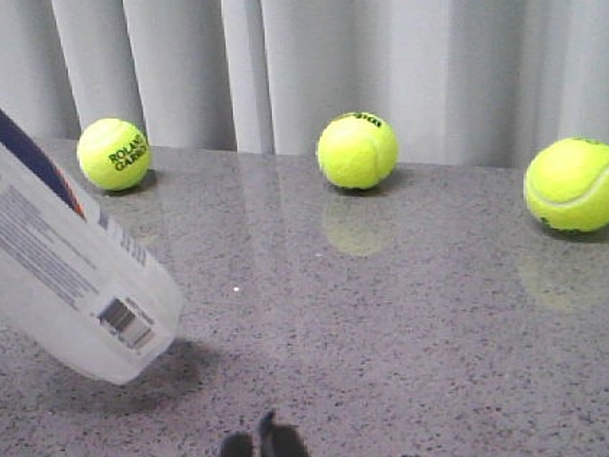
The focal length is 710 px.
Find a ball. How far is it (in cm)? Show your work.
Location: (576, 185)
Opposite edges: (577, 138), (577, 232)
Size in pixels = 232 − 138 = 94 px
Physical size ≈ 6.5 cm
Distance from the camera = focal length × physical size ÷ size in pixels = 710 × 6.5 ÷ 94 = 49.1 cm
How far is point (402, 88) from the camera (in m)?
0.660
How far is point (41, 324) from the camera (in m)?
0.349
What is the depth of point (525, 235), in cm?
52.7
